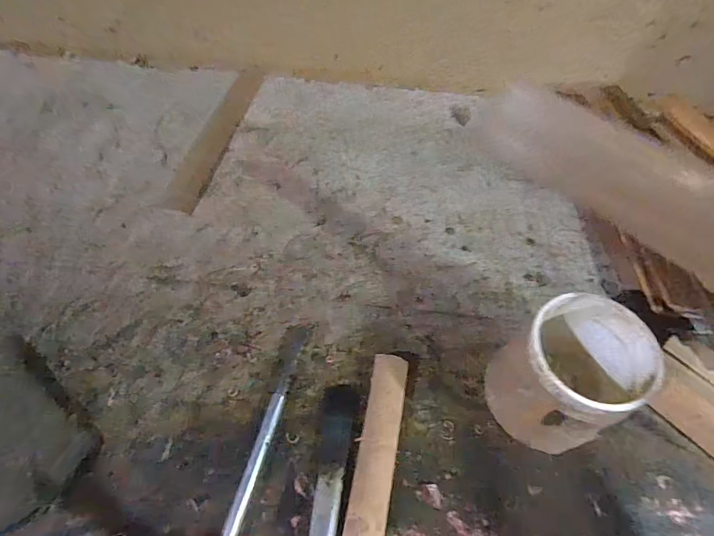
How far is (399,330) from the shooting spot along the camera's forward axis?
1.463ft

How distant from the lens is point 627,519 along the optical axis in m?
0.349

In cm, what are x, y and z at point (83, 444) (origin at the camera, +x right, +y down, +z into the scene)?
(-22.8, 14.7, 35.3)

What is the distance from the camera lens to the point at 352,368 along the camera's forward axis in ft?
1.364

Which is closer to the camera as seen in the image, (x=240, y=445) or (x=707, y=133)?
(x=240, y=445)

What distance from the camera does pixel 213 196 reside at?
21.76 inches

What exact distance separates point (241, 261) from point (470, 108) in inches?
17.75

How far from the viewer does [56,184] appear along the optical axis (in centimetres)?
55.1

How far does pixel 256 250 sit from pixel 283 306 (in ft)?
0.288

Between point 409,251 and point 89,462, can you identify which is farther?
point 409,251

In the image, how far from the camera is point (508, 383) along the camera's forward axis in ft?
1.324

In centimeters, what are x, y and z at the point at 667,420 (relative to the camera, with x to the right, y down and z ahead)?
(29.2, 14.3, 39.8)

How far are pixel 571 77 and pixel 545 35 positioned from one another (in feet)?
0.273

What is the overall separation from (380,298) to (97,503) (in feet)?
1.008

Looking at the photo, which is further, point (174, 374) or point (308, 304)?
point (308, 304)

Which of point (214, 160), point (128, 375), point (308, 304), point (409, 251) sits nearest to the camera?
point (128, 375)

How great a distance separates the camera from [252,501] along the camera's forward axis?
33.6 centimetres

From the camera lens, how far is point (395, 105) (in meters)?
0.700

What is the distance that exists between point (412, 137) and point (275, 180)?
228mm

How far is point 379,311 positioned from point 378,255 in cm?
7.9

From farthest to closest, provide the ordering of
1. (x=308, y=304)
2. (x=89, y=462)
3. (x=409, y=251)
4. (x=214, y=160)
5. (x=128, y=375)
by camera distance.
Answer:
(x=214, y=160), (x=409, y=251), (x=308, y=304), (x=128, y=375), (x=89, y=462)

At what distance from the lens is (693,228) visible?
0.988 feet

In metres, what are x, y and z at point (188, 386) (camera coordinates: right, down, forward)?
(-0.156, 0.110, 0.392)
